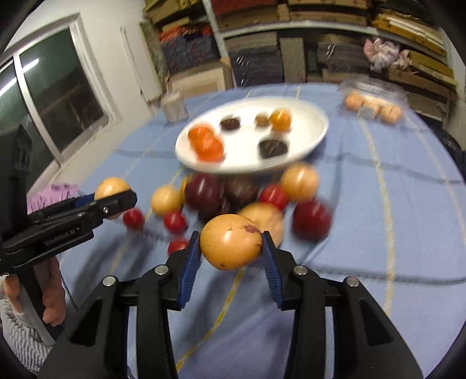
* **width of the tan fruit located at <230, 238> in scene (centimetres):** 3.9
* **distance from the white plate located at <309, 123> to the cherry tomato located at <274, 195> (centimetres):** 18.2
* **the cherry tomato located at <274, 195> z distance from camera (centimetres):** 17.1
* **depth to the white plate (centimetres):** 27.0
